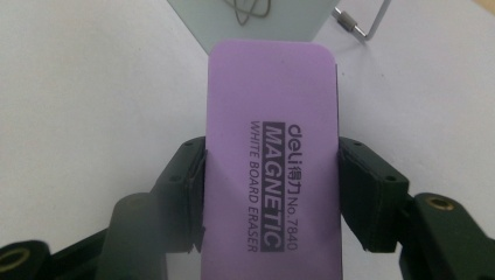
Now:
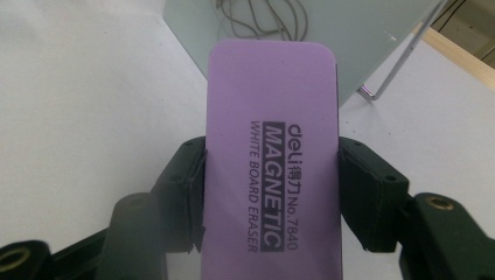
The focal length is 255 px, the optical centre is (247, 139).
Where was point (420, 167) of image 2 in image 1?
[413, 108]
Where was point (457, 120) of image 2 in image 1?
[459, 58]
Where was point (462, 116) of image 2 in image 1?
[467, 53]
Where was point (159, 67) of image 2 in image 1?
[135, 15]
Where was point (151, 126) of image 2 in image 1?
[128, 76]
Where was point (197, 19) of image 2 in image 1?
out of view
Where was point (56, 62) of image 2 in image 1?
[26, 14]
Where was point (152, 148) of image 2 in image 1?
[130, 98]
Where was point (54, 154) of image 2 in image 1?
[31, 107]
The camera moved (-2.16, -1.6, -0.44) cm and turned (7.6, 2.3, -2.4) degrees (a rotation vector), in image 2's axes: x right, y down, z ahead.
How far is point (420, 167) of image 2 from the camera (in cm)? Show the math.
In image 1: (413, 108)
Lens distortion: small
With the camera's turn undone = (413, 108) rotated by (-7.6, -2.3, 2.4) degrees = (398, 149)
Disparity in x = 398 − 420 = -22 px
Pixels from centre = 398 − 247 = 151 px
Depth = (focal length × move right − pixels from centre × move ahead) ÷ disparity = (255 × (-2.16) − 151 × (-0.44)) ÷ (-22) = (-550.8 − (-66.44)) ÷ (-22) = -484.36 ÷ (-22) = 22.0 cm
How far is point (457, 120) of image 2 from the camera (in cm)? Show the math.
In image 1: (459, 58)
Lens distortion: small
With the camera's turn undone = (459, 58) rotated by (-7.6, -2.3, 2.4) degrees = (439, 104)
Disparity in x = 439 − 457 = -18 px
Pixels from centre = 439 − 247 = 192 px
Depth = (focal length × move right − pixels from centre × move ahead) ÷ disparity = (255 × (-2.16) − 192 × (-0.44)) ÷ (-18) = (-550.8 − (-84.48)) ÷ (-18) = -466.32 ÷ (-18) = 25.9 cm
